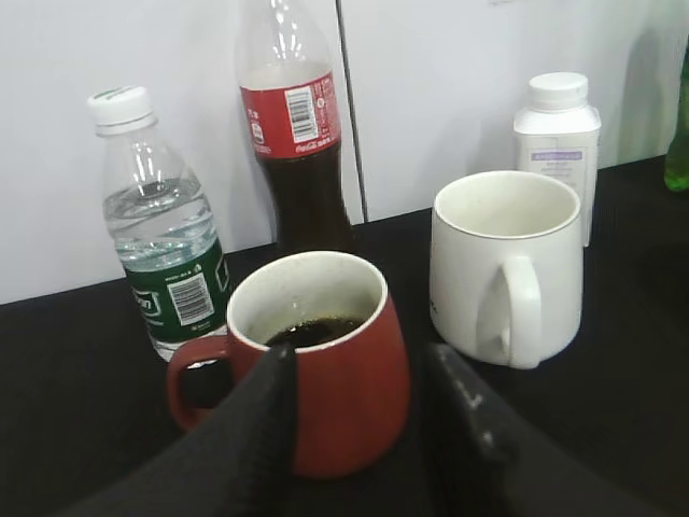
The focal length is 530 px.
Depth check: is the point at (x=556, y=105) in front of the point at (x=550, y=260) from the camera's point of view? Answer yes or no.
Answer: no
Does the gap between the lens and the point at (x=661, y=299) exceed 20 inches? Answer yes or no.
Answer: no
Estimate, in the real 3D scene, the distance from the point at (x=556, y=105) to the point at (x=661, y=299). Round it.
Answer: approx. 6 inches
